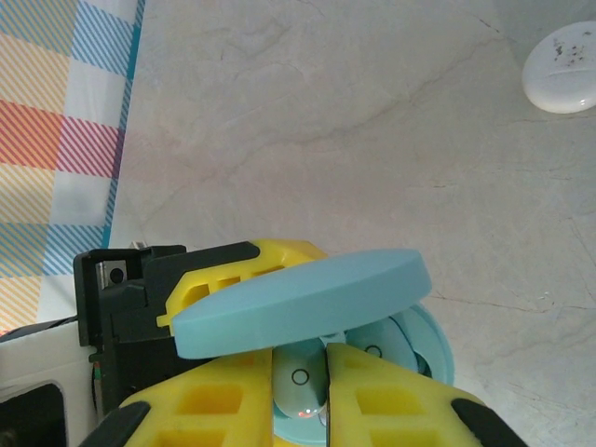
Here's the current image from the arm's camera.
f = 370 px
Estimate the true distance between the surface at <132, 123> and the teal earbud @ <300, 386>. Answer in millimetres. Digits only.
584

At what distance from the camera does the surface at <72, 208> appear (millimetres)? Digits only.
603

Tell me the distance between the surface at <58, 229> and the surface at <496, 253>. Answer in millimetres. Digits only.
629

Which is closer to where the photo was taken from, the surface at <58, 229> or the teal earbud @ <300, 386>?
teal earbud @ <300, 386>

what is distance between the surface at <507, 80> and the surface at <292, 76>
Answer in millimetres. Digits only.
194

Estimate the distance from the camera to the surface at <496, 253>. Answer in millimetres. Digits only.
240

